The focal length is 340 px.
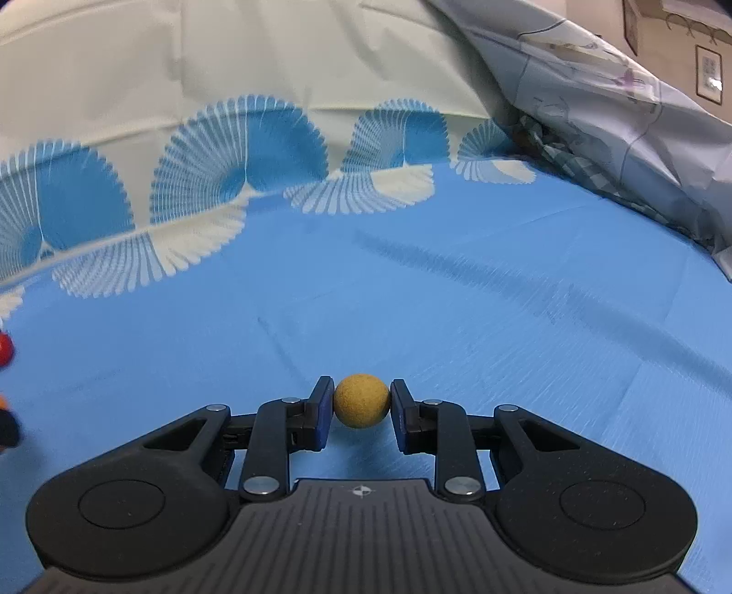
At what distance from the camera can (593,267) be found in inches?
12.06

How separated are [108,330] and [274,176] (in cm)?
32.0

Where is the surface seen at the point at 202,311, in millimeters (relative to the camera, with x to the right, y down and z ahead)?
(-125, 4, 247)

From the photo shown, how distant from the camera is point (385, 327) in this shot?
234 millimetres

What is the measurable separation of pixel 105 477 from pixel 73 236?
427 millimetres

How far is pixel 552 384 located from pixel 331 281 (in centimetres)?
18.6

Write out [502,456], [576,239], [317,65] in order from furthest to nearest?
[317,65], [576,239], [502,456]

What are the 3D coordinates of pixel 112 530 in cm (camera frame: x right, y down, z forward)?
(-4.1, 3.7, 3.6)

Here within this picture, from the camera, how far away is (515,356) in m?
0.209

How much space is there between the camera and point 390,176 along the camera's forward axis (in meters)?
0.523

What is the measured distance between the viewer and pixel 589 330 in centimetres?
22.5

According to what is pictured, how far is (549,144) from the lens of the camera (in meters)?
0.638

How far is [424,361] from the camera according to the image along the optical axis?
0.682 ft

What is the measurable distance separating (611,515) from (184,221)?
46.0 centimetres

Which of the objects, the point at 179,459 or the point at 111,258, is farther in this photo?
the point at 111,258

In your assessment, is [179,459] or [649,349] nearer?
[179,459]

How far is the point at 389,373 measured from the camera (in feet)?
0.658

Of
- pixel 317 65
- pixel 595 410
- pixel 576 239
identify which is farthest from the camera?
pixel 317 65

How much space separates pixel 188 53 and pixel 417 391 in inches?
19.21

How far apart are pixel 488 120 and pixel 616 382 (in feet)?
2.219

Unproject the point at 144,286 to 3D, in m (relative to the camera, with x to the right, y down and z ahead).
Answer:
(-0.203, -0.018, 0.274)

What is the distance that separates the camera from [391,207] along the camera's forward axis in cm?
41.5

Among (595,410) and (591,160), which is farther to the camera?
(591,160)
